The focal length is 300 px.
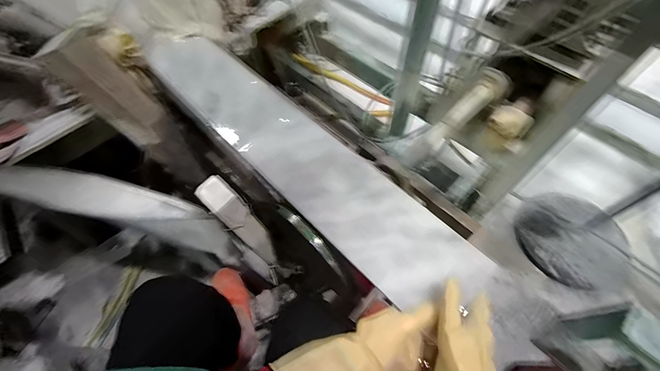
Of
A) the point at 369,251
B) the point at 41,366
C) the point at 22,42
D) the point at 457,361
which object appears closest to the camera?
the point at 457,361

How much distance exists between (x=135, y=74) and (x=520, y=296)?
1.421 m

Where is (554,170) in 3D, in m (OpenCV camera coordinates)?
(1.130, -0.077, 1.519)

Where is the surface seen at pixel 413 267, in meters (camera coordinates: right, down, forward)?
(0.125, 0.123, 0.453)

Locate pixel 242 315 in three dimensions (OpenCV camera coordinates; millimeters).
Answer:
(-213, 316, 734)

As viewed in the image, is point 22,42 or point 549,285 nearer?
point 22,42

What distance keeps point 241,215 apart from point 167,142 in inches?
13.03

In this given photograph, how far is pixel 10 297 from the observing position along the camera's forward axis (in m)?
1.085

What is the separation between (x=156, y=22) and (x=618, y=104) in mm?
1824

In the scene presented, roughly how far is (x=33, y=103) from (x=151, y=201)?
40.3 centimetres

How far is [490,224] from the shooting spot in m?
1.299

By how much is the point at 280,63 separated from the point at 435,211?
1069 mm

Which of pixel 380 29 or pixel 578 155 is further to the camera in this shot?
pixel 380 29

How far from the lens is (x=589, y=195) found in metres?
1.370

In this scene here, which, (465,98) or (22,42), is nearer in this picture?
(22,42)

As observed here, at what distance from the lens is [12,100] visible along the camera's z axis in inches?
27.47

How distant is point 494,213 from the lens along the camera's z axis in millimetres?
1300

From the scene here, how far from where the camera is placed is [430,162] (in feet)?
3.713

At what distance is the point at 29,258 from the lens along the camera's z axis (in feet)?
3.700

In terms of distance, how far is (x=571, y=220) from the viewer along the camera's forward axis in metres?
1.150

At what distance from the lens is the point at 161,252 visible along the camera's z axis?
118.9 centimetres

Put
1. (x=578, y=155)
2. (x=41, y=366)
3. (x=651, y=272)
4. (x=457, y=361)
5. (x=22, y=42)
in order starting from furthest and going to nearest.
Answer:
(x=578, y=155) → (x=651, y=272) → (x=41, y=366) → (x=22, y=42) → (x=457, y=361)

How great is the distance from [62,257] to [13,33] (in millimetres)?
925
